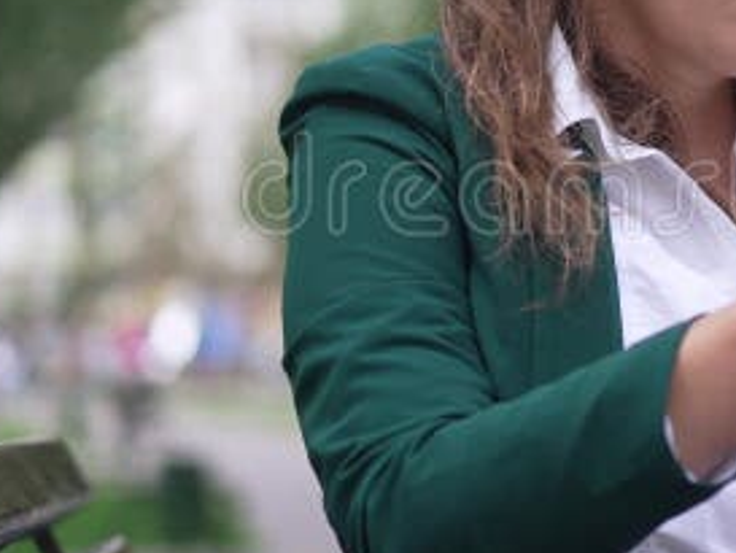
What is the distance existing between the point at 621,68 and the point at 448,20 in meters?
0.16

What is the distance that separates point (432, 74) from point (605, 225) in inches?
7.7

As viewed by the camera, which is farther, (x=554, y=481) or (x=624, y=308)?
(x=624, y=308)

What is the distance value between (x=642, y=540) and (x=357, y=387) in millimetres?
244

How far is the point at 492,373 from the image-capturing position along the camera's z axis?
1924mm

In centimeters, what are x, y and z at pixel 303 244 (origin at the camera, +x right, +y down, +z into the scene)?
(-5, -3, 192)

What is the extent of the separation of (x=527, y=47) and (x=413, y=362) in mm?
384

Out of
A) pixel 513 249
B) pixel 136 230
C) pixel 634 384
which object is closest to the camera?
pixel 634 384

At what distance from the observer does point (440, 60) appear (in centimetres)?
209

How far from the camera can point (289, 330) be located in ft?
6.29

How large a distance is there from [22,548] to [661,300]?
13402 mm

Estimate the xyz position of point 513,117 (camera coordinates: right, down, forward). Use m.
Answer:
(0.12, -0.13, 2.03)

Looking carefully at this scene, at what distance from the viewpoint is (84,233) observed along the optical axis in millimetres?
54362

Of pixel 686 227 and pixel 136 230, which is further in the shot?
pixel 136 230

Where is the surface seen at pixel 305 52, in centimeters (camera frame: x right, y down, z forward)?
(-120, -435, 4768)

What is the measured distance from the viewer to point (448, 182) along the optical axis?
1999 mm

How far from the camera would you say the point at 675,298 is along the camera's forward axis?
6.74 ft

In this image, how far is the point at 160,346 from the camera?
35.8 metres

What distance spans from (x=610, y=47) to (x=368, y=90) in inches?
10.2

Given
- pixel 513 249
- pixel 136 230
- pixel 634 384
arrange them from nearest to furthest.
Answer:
pixel 634 384
pixel 513 249
pixel 136 230

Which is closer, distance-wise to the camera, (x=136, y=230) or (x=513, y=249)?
(x=513, y=249)

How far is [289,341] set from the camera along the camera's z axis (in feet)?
6.26

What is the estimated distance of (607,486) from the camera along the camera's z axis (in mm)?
1640
